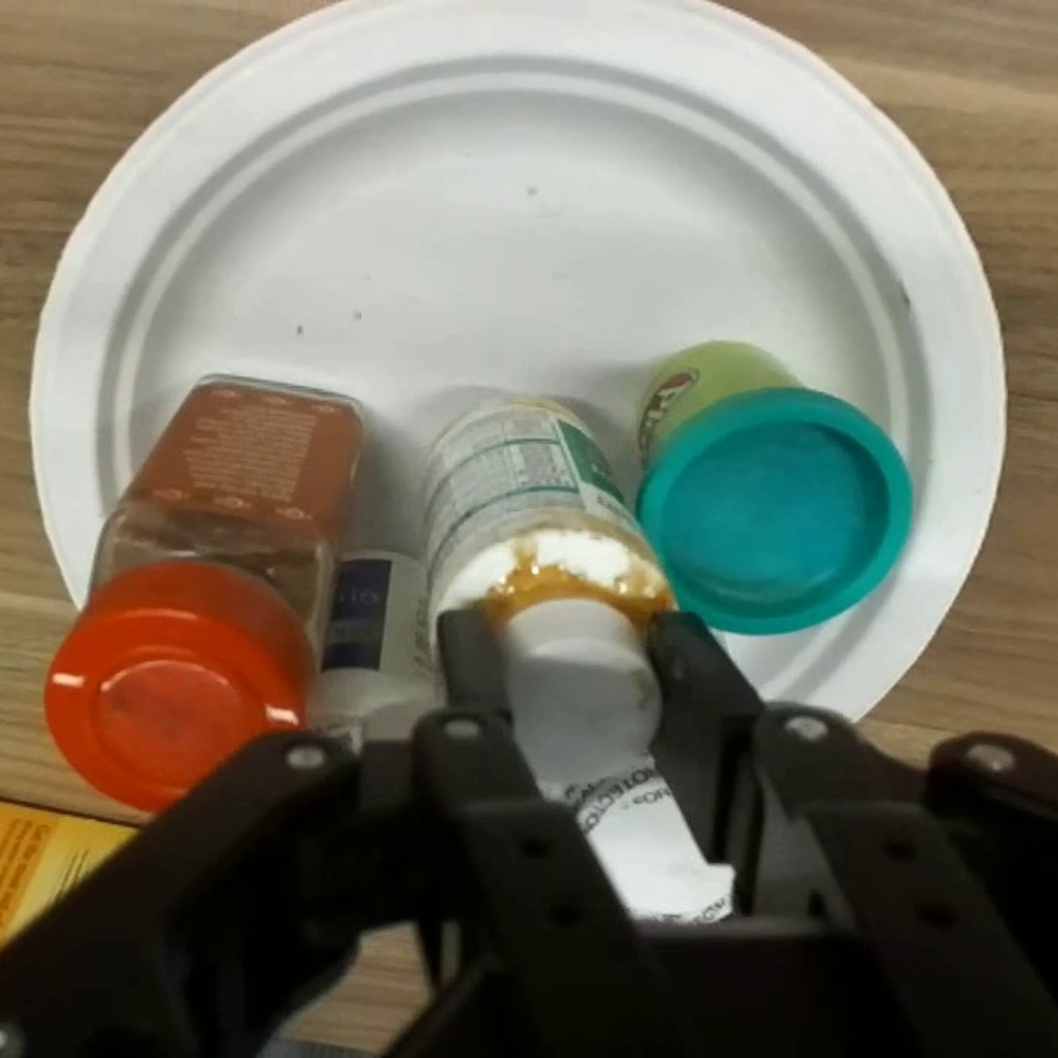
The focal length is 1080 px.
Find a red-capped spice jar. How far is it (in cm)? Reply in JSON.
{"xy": [187, 656], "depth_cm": 17.1}
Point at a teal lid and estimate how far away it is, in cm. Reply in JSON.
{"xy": [775, 501], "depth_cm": 20.7}
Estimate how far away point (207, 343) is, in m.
0.257
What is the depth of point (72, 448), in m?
0.257
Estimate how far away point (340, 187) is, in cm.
23.7
